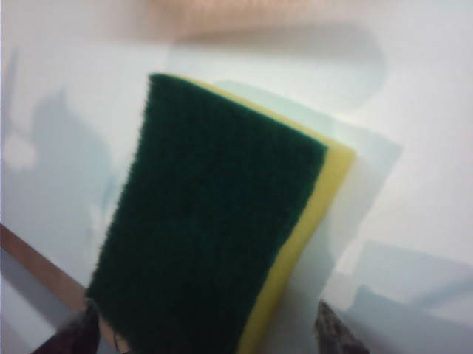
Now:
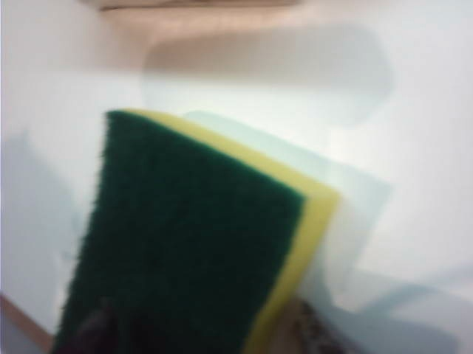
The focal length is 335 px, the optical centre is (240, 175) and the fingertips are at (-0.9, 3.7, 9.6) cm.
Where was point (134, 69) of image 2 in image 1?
[168, 42]
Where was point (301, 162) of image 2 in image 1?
[318, 125]
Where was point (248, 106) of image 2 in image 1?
[273, 75]
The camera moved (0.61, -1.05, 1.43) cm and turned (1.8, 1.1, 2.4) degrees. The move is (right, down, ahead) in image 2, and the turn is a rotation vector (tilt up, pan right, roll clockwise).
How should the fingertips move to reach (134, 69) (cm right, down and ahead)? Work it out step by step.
In image 1: (168, 42)
Lens distortion: small
Without the rotation = (168, 42) rotated by (-1.8, -1.1, -2.4) degrees = (157, 57)
Disparity in x = 157 - 134 = 23 px
Pixels from centre = 157 - 240 = -83 px
Depth = (focal length * move right - pixels from centre * move ahead) / disparity = (335 * 0.61 - (-83) * 1.43) / 23 = (204.35 - (-118.69)) / 23 = 323.04 / 23 = 14.0 cm
Right of the camera = (x - centre x) * depth / focal length = (134 - 240) * 14.0 / 335 = -4.4 cm
Down from the camera = (y - centre y) * depth / focal length = (69 - 175) * 14.0 / 335 = -4.4 cm
Offset = (right, down, depth) - fingertips = (-4.4, -4.4, 14.0) - (-0.9, 3.7, 9.6) = (-3.5, -8.1, 4.4) cm
If I closed now, would that point be between the fingertips? no
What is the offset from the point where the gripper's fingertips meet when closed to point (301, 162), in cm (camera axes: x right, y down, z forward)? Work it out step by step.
In image 1: (318, 125)
Lens distortion: small
Without the rotation = (318, 125) rotated by (-1.8, -1.1, -2.4) degrees = (309, 133)
Disparity in y = 133 - 162 = -29 px
Pixels from centre = 133 - 175 = -42 px
Depth = (focal length * move down - pixels from centre * move ahead) / disparity = (335 * (-1.05) - (-42) * 1.43) / (-29) = (-351.75 - (-60.06)) / (-29) = -291.69 / (-29) = 10.1 cm
Right of the camera = (x - centre x) * depth / focal length = (301 - 240) * 10.1 / 335 = 1.8 cm
Down from the camera = (y - centre y) * depth / focal length = (162 - 175) * 10.1 / 335 = -0.4 cm
Offset = (right, down, depth) - fingertips = (1.8, -0.4, 10.1) - (-0.9, 3.7, 9.6) = (2.7, -4.1, 0.5) cm
If I closed now, would that point be between the fingertips? no
